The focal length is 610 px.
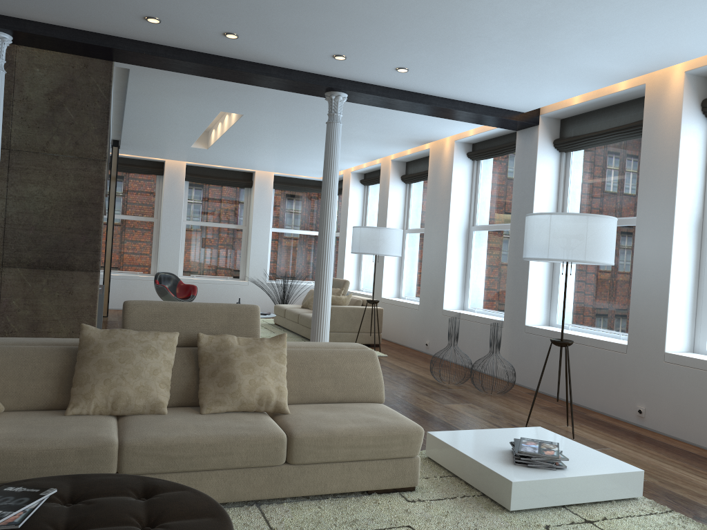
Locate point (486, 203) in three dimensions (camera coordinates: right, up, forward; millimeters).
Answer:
(1795, 825, 8267)

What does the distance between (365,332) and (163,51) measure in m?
5.02

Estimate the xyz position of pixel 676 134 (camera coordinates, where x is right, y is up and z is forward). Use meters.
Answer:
(2.69, 1.08, 5.09)

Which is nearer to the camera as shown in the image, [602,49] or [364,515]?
[364,515]

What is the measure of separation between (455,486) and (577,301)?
364cm

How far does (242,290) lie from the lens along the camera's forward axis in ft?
42.2

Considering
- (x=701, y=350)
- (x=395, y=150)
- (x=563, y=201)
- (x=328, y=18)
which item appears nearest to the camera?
(x=328, y=18)

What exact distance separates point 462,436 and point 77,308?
142 inches

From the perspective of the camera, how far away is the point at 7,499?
2031 mm

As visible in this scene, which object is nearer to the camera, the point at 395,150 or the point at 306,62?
the point at 306,62

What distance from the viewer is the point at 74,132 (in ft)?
17.8

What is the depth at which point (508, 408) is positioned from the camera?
18.5ft

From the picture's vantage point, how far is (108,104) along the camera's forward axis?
18.1 ft

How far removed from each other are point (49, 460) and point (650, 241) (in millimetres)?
4797

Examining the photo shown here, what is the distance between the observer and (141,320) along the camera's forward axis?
3447 mm

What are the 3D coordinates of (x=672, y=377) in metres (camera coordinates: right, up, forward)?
(2.60, -0.92, 4.99)

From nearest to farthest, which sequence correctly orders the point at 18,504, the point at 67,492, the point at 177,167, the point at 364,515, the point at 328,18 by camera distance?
the point at 18,504
the point at 67,492
the point at 364,515
the point at 328,18
the point at 177,167

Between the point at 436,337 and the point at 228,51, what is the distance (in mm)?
4863

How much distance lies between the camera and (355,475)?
3192 mm

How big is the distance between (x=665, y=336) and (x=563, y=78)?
7.84 feet

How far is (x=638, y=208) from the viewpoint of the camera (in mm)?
5408

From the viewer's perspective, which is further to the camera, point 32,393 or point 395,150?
point 395,150

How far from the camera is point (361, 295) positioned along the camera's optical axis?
11141mm
